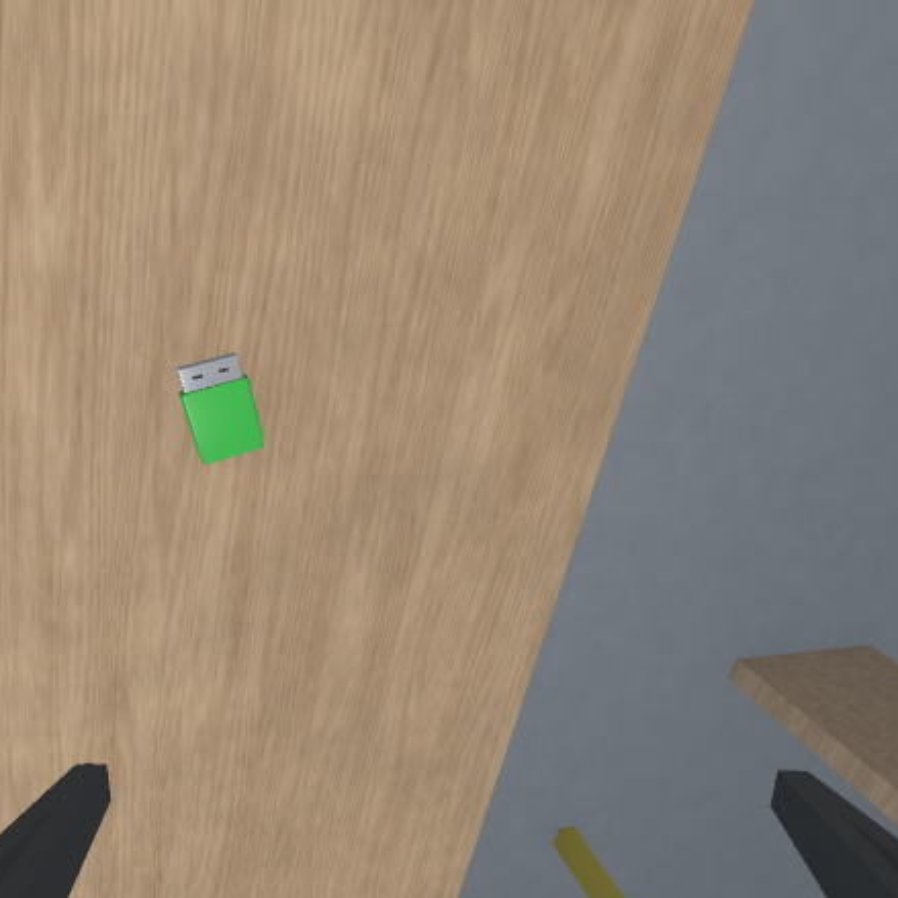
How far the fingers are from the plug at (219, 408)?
26.7cm.
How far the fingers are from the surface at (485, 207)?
31.2cm.
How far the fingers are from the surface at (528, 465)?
34.6cm.
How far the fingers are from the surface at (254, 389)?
27.6cm.
